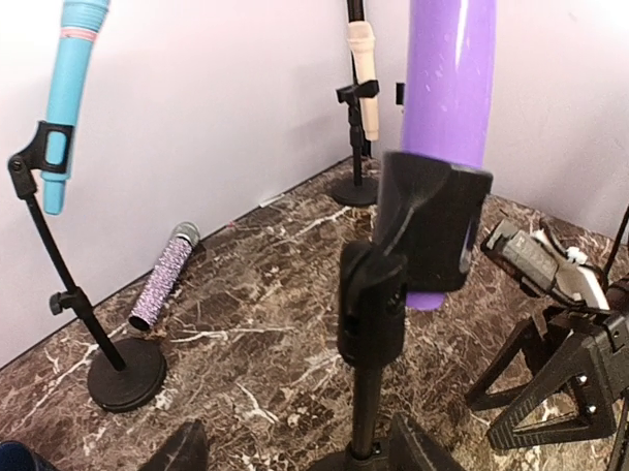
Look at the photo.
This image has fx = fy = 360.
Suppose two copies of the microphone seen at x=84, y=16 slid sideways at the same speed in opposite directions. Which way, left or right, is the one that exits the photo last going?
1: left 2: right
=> 2
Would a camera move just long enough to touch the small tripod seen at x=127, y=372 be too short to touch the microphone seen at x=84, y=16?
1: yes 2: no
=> 2
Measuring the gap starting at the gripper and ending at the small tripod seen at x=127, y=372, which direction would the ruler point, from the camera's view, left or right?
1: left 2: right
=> 1
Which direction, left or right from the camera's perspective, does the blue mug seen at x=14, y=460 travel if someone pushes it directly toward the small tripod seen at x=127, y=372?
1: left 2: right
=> 2
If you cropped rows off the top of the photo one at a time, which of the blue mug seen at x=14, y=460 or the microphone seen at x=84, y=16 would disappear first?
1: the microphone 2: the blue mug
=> 1
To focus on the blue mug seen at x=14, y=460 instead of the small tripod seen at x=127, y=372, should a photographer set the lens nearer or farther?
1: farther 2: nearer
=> 2
